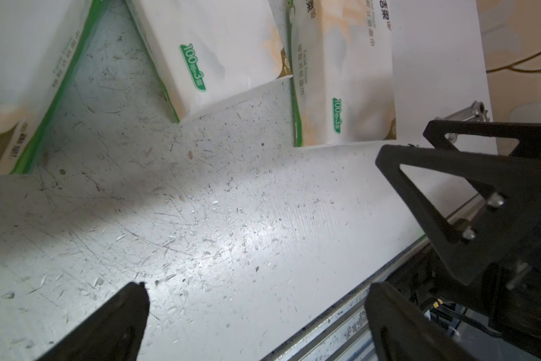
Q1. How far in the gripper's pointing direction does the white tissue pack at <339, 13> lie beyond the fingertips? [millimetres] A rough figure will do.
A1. about 161 mm

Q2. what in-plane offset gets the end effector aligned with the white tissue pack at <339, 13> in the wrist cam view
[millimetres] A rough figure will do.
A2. 67 mm to the right, 104 mm up

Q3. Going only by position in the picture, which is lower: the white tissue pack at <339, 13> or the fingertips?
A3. the fingertips

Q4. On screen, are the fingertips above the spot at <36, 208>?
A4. no

